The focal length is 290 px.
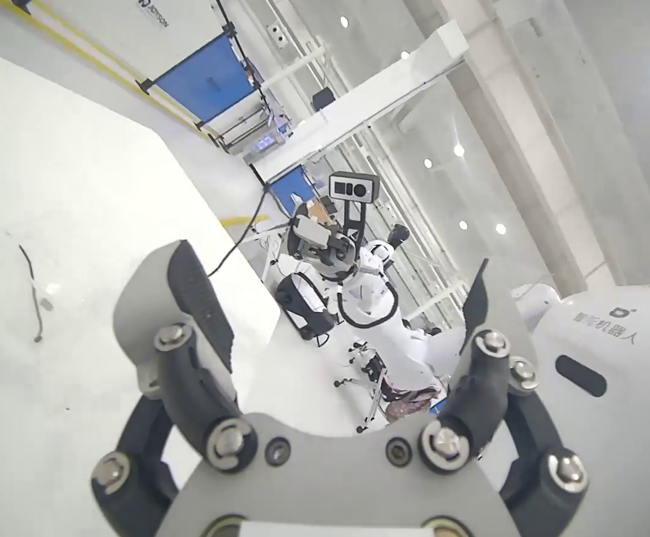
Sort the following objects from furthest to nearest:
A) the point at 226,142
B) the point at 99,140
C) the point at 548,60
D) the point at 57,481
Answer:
1. the point at 226,142
2. the point at 548,60
3. the point at 99,140
4. the point at 57,481

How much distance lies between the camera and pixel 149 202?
520 millimetres

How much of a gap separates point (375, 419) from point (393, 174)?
4303mm

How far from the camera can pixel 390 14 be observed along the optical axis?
389.7 cm

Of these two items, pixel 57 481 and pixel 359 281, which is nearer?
pixel 57 481

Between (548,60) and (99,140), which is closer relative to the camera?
(99,140)

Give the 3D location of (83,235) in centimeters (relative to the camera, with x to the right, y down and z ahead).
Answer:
(-28.4, -3.8, 33.8)

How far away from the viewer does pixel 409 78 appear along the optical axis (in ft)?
12.412

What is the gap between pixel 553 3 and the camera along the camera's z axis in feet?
8.194

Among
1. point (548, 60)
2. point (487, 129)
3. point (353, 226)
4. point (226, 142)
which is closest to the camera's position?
point (353, 226)

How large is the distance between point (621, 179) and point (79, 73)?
548.0 cm

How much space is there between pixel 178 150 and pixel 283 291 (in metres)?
1.818

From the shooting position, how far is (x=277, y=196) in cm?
515.0

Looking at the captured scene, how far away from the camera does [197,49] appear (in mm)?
2752

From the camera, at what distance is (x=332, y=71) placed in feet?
16.339

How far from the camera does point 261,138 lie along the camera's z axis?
4.791m

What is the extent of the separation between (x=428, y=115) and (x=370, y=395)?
441.5cm

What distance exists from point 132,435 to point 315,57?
6.076 metres

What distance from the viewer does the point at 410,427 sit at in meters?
0.064

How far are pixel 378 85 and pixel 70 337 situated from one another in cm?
471.5

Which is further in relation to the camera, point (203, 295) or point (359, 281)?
point (359, 281)

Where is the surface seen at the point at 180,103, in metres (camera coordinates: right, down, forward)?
(-1.776, -2.009, 3.396)

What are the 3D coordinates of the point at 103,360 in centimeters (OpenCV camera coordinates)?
(-20.7, 8.6, 27.5)
